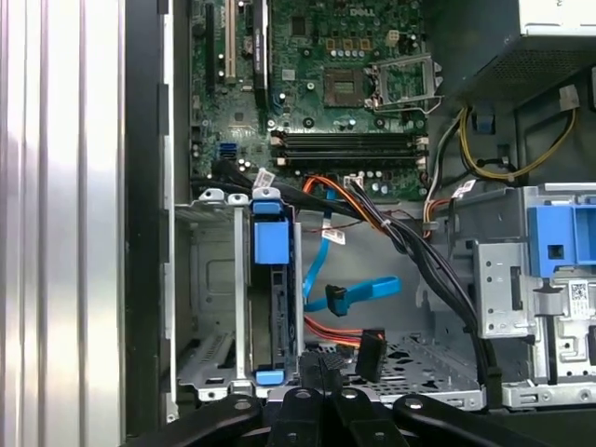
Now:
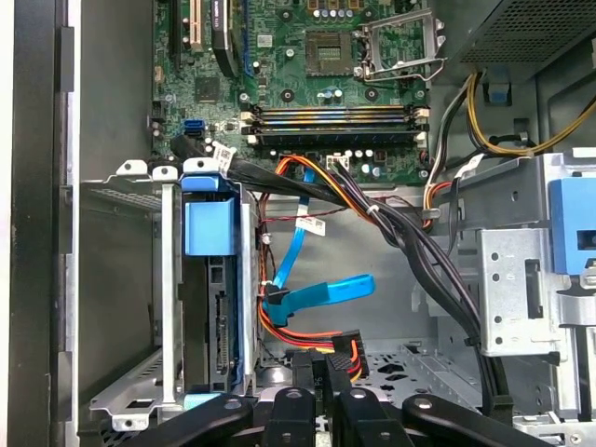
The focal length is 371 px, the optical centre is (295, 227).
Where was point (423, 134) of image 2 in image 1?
[423, 159]
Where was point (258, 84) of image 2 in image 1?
[283, 112]
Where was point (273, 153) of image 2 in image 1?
[297, 173]
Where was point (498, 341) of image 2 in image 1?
[490, 327]
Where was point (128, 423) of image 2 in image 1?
[211, 394]
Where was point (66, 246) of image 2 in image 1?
[164, 257]
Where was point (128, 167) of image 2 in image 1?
[208, 194]
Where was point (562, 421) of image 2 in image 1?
[536, 385]
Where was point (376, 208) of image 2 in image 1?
[388, 222]
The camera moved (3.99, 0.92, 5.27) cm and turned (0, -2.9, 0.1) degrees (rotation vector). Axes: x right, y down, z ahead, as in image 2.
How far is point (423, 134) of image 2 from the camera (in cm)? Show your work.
Match in image 1: (423, 159)
Lens distortion: small
With the camera's turn undone = (423, 159) rotated by (0, 2.9, -0.1) degrees = (444, 157)
Parallax in y = 157 - 134 = 23 px
Pixels from centre = 157 - 227 = -70 px
Depth = (focal length × move down - pixels from centre × move ahead) / parallax = (371 × 0.92 - (-70) × 5.27) / 23 = (341.32 - (-368.9)) / 23 = 710.22 / 23 = 30.9 cm
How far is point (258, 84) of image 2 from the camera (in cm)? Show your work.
Match in image 1: (283, 112)
Lens distortion: small
With the camera's turn undone = (283, 112) rotated by (0, 2.9, -0.1) degrees = (302, 112)
Parallax in x = 302 - 258 = 44 px
Pixels from centre = 302 - 295 = 7 px
Depth = (focal length × move right - pixels from centre × move ahead) / parallax = (371 × 3.99 - 7 × 5.27) / 44 = (1480.29 - 36.89) / 44 = 1443.4 / 44 = 32.8 cm
